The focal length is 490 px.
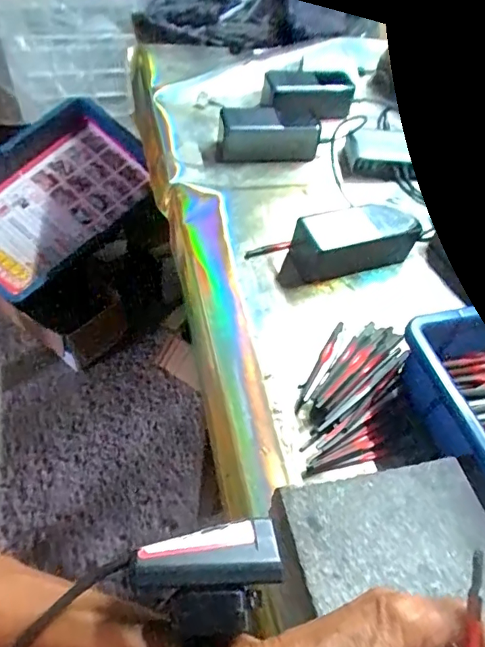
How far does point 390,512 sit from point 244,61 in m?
0.709

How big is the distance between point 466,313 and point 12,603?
37.6 cm

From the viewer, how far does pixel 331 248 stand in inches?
18.82

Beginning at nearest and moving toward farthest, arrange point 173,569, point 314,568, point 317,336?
point 173,569 < point 314,568 < point 317,336

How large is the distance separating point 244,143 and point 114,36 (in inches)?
33.03

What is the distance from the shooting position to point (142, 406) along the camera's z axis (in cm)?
99.3

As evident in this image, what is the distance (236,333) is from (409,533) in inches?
9.11

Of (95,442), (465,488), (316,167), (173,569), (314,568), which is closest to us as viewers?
(173,569)

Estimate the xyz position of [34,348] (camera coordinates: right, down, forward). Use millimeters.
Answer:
(-443, 54, 1047)

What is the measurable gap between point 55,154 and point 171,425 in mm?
612

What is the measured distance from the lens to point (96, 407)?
979 mm

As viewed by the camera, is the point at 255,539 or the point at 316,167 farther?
the point at 316,167

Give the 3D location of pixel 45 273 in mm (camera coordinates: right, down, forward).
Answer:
(-393, -100, 982)

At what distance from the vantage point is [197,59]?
2.504ft

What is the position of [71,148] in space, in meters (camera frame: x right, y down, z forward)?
(-0.361, -0.369, 1.042)

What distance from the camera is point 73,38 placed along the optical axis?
1213 millimetres

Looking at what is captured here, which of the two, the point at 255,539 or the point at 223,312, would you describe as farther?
the point at 223,312

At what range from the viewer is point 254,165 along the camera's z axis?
0.628m

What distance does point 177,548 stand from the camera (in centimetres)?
22.2

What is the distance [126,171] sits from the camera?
1081 millimetres

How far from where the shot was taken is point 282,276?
1.646 ft

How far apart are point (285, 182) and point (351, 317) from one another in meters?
0.219

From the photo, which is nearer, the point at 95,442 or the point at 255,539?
the point at 255,539
